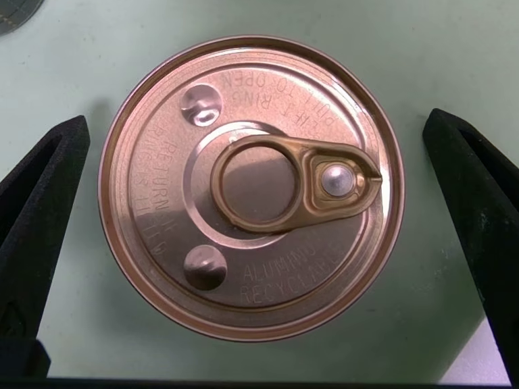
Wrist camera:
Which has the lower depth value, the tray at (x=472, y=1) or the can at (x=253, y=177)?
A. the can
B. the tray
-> A
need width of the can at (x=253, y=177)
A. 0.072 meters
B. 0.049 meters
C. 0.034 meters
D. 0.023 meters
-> A
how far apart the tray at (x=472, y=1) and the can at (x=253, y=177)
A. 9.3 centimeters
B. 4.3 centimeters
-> A
